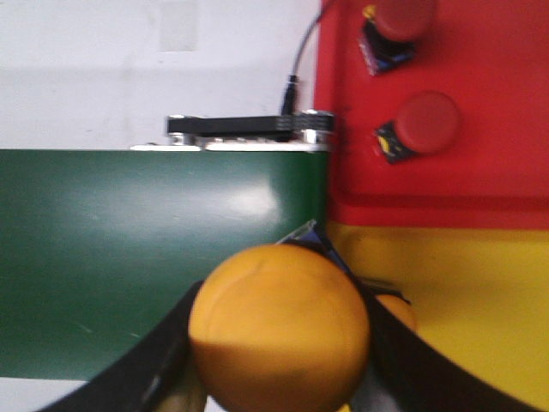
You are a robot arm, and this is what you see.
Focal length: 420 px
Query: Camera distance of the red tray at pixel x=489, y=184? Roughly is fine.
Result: 32 cm
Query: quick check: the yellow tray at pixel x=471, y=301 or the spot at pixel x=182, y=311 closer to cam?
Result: the spot at pixel x=182, y=311
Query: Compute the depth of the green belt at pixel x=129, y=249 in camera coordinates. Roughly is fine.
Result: 27 cm
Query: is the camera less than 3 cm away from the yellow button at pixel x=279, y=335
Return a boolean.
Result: false
